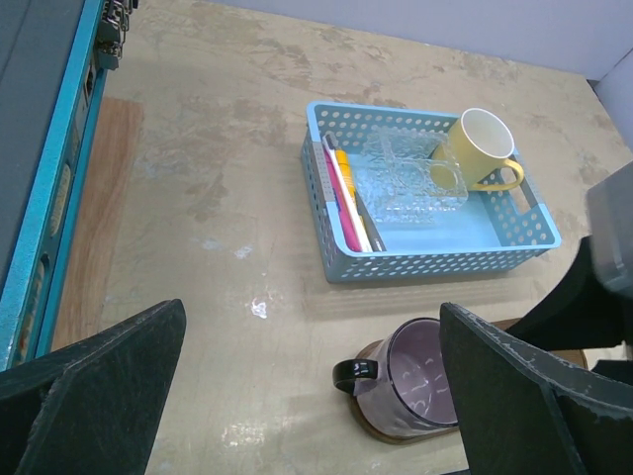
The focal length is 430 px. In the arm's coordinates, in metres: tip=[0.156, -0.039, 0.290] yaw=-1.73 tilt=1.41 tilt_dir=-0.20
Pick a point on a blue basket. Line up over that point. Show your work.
Blue basket: at (435, 252)
Where the gripper would land: (232, 431)
Error right in the image ≈ 0.183 m
Error up in the image ≈ 0.171 m
Image right, in the arm's axes = (cos(yaw), sin(yaw)) = (cos(-1.73), sin(-1.73)) = (-0.159, -0.987)
Image up, in the arm's axes = (-sin(yaw), cos(yaw)) = (0.987, -0.159)
Move = error right × image right + error up × image up = 0.183 × (-0.159, -0.987) + 0.171 × (0.987, -0.159) = (0.140, -0.208) m
New position = tip + move = (0.156, -0.039) + (0.140, -0.208) = (0.296, -0.247) m
Distance to move = √(0.140² + (-0.208)²) = 0.251 m
Lined up before the move (within 0.02 m)? 0.251 ≥ 0.02, so no
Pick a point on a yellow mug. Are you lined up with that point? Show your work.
Yellow mug: at (479, 148)
Where the gripper would land: (232, 431)
Error right in the image ≈ 0.251 m
Error up in the image ≈ 0.318 m
Image right, in the arm's axes = (cos(yaw), sin(yaw)) = (cos(-1.73), sin(-1.73)) = (-0.159, -0.987)
Image up, in the arm's axes = (-sin(yaw), cos(yaw)) = (0.987, -0.159)
Move = error right × image right + error up × image up = 0.251 × (-0.159, -0.987) + 0.318 × (0.987, -0.159) = (0.274, -0.298) m
New position = tip + move = (0.156, -0.039) + (0.274, -0.298) = (0.430, -0.337) m
Distance to move = √(0.274² + (-0.298)²) = 0.405 m
Lined up (within 0.02 m)? 0.405 ≥ 0.02, so no
